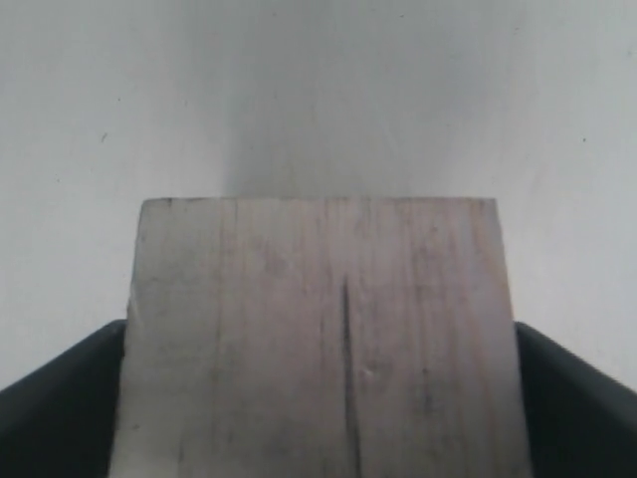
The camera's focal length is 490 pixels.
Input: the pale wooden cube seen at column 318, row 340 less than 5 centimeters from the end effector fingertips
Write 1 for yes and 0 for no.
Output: 1
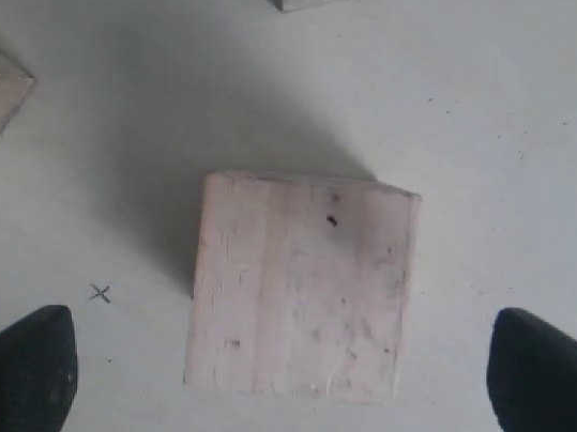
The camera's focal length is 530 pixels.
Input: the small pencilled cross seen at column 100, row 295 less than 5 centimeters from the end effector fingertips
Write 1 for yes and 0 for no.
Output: 0
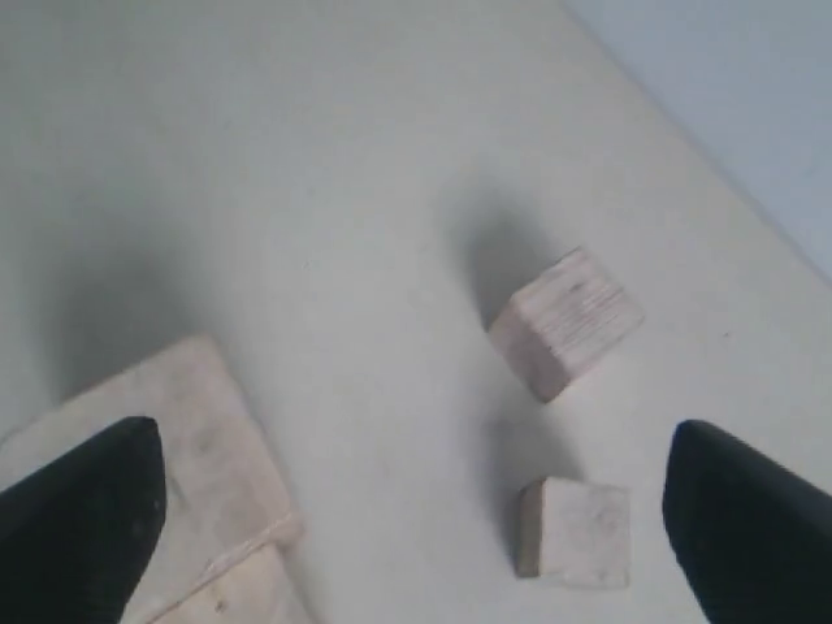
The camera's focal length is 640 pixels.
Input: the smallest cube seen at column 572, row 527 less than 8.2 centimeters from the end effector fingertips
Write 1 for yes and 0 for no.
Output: 0
